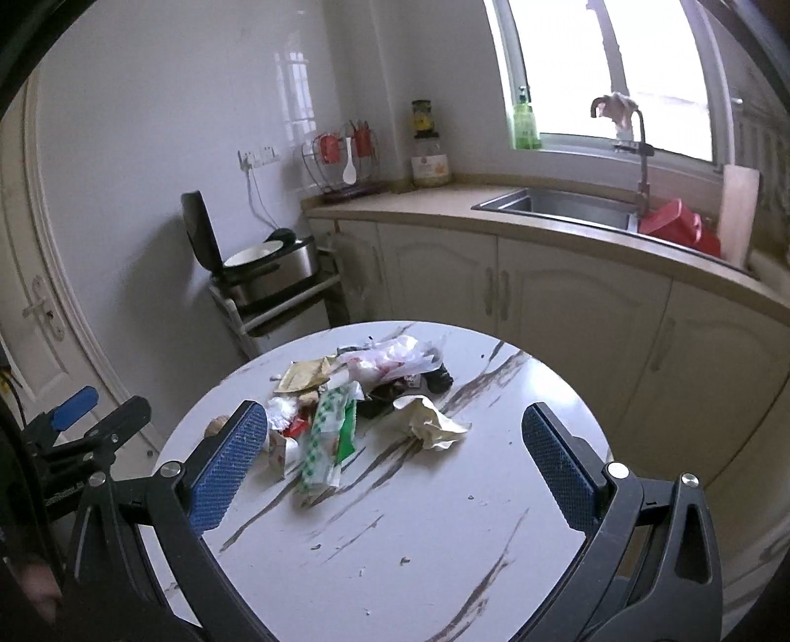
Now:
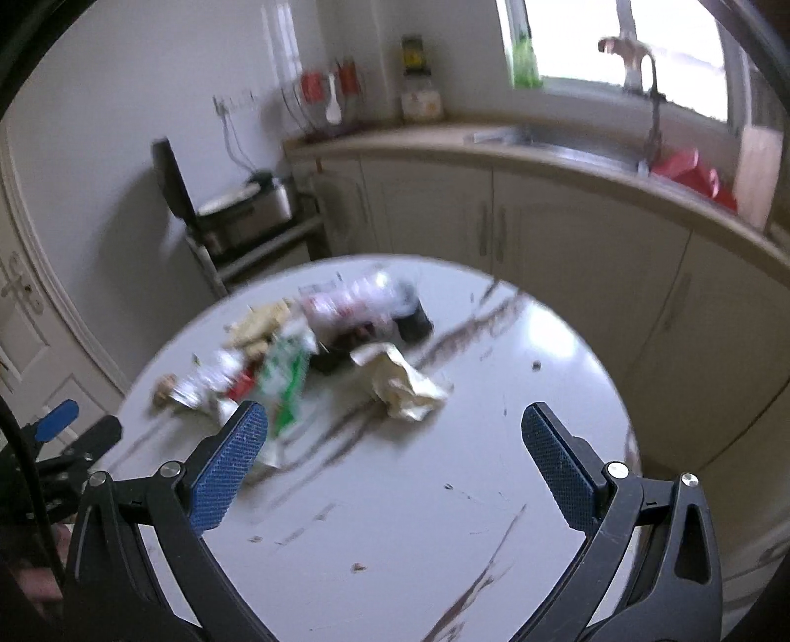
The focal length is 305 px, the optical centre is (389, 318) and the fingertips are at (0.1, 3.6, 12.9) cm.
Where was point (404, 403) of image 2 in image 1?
[435, 438]
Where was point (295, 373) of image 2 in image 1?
[347, 416]
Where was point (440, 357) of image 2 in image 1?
[459, 403]
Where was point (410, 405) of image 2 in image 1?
[439, 439]
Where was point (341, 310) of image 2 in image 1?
[381, 367]
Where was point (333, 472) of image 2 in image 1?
[380, 492]
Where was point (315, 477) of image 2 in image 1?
[367, 496]
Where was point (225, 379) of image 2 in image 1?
[283, 420]
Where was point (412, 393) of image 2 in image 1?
[440, 430]
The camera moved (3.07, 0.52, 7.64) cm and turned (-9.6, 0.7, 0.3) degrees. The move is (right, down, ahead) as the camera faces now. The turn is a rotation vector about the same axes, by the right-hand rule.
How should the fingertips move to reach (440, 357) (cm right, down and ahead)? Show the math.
Same point in image 1: (459, 403)
Lens distortion: too large to triangulate
Depth ≈ 27.0 cm
Right of the camera = (x - centre x) · depth / focal length = (440 - 389) · 27.0 / 305 = 4.5 cm
Down from the camera = (y - centre y) · depth / focal length = (357 - 318) · 27.0 / 305 = 3.5 cm
From the fingertips = (right, down, depth) - fingertips = (4.5, 3.5, 27.0) - (0.1, 3.6, 12.9) = (4.4, -0.1, 14.1) cm
Would the fingertips close on that exact spot? no
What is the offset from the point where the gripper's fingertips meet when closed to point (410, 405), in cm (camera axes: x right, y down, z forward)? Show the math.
Same point in image 1: (439, 439)
Lens distortion: too large to triangulate
Depth ≈ 22.3 cm
Right of the camera = (x - centre x) · depth / focal length = (410 - 389) · 22.3 / 305 = 1.5 cm
Down from the camera = (y - centre y) · depth / focal length = (405 - 318) · 22.3 / 305 = 6.4 cm
From the fingertips = (right, down, depth) - fingertips = (1.5, 6.4, 22.3) - (0.1, 3.6, 12.9) = (1.4, 2.8, 9.4) cm
Would the fingertips close on that exact spot? no
